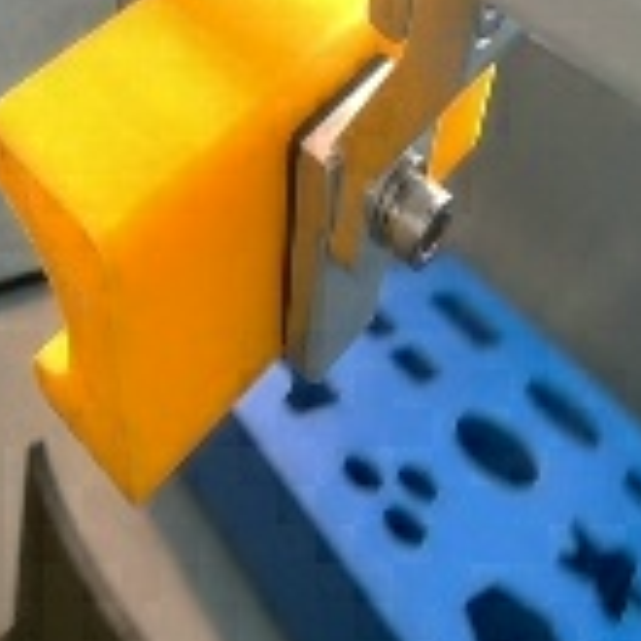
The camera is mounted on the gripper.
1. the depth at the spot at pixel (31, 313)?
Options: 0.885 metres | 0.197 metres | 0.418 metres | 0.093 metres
0.418 metres
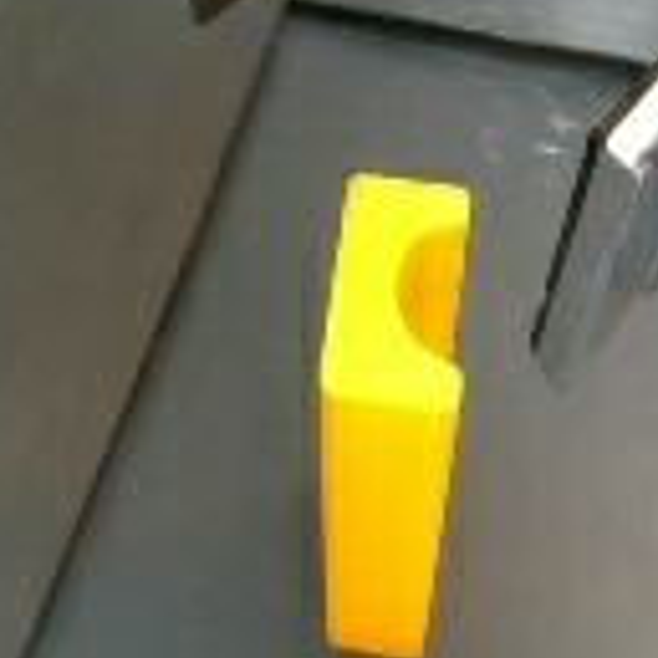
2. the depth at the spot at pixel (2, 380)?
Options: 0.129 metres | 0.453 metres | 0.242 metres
0.242 metres
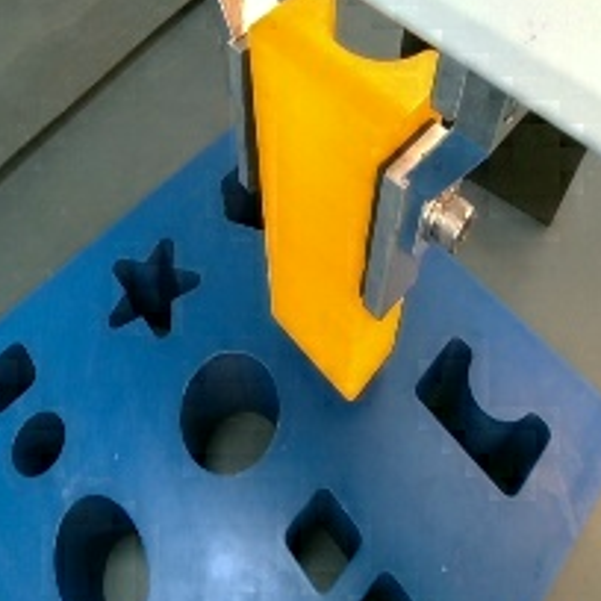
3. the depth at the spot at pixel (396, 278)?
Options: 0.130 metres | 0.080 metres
0.130 metres
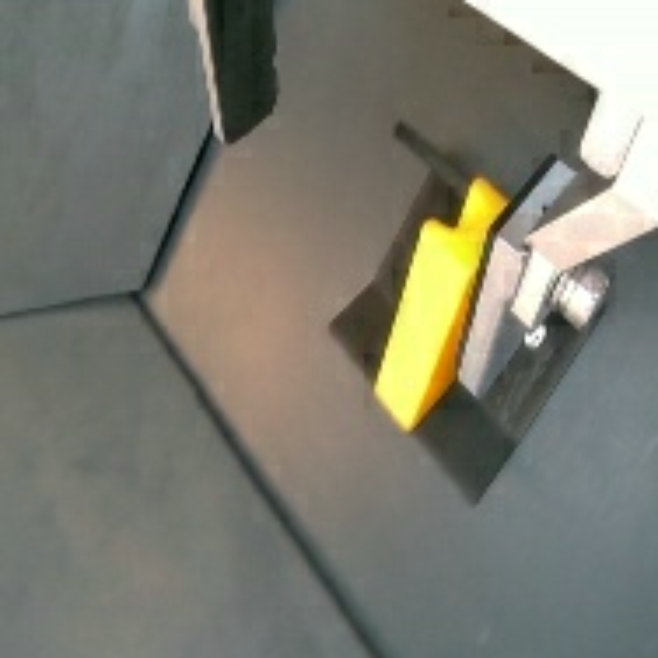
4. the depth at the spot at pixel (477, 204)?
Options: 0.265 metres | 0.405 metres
0.265 metres
